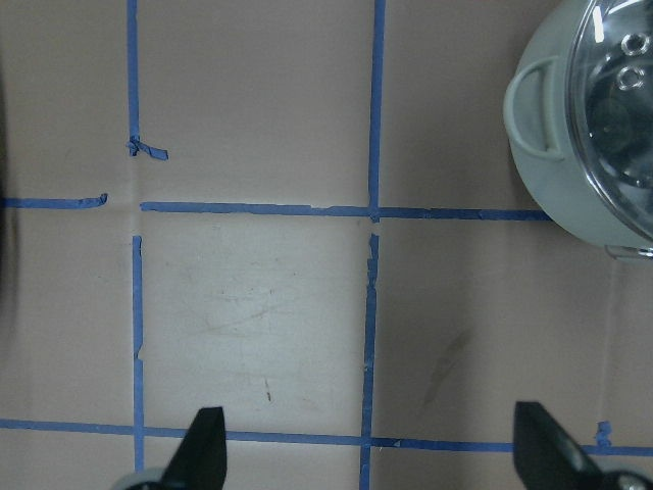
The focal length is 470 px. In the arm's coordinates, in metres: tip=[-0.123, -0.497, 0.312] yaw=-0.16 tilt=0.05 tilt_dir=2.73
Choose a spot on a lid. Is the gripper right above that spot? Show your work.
Lid: at (610, 63)
Where the gripper would land: (355, 274)
Offset right in the image ≈ 0.178 m
Offset up in the image ≈ 0.169 m
Image right, in the arm's axes = (cos(yaw), sin(yaw)) = (cos(-0.16), sin(-0.16)) = (0.987, -0.159)
Image up, in the arm's axes = (-sin(yaw), cos(yaw)) = (0.159, 0.987)
Move = offset right × image right + offset up × image up = 0.178 × (0.987, -0.159) + 0.169 × (0.159, 0.987) = (0.203, 0.139) m
Goal = tip + move = (-0.123, -0.497) + (0.203, 0.139) = (0.080, -0.358) m
Distance to move = √(0.203² + 0.139²) = 0.246 m
Lined up (within 0.02 m)? 0.246 ≥ 0.02, so no
